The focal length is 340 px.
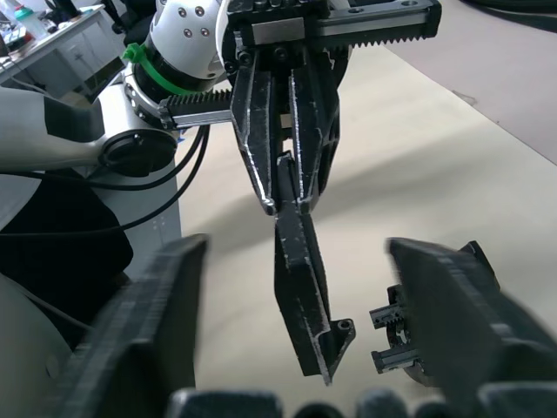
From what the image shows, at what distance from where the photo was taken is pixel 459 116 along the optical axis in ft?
1.31

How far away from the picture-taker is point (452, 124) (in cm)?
39.2

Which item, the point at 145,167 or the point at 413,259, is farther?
the point at 145,167

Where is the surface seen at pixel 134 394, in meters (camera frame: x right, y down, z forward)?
(-0.027, 0.036, 0.065)

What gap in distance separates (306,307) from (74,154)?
0.27 m

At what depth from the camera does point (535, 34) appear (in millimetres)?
459

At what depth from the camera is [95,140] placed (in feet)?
0.94

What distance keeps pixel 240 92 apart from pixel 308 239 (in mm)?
61

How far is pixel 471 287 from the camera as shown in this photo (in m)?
0.07

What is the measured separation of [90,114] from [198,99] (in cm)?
16.5

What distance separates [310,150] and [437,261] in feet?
0.16

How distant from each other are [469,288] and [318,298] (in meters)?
0.04

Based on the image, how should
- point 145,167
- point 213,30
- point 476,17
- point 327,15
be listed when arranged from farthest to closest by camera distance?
point 476,17
point 145,167
point 213,30
point 327,15

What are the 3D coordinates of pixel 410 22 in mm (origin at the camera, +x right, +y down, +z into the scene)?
(50, -68, 127)

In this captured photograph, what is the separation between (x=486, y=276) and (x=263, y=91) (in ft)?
0.29

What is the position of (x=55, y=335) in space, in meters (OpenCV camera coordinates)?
(-0.198, 0.116, 0.307)

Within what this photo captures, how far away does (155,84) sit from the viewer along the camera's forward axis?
25.5 centimetres

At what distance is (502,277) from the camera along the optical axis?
0.878 ft

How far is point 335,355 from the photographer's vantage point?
0.374ft

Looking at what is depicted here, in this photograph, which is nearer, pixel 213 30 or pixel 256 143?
pixel 256 143

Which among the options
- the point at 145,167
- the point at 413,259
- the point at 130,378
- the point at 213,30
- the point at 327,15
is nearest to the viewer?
the point at 130,378

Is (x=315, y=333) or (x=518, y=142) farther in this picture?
(x=518, y=142)

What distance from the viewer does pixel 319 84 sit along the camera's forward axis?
0.12m
